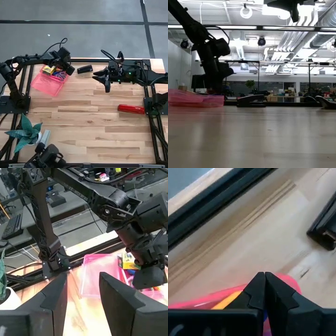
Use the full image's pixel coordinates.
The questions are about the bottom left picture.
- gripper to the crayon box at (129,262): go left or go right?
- Right, judging by the image.
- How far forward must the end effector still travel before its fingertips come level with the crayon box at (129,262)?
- 0.371 metres from the fingertips.
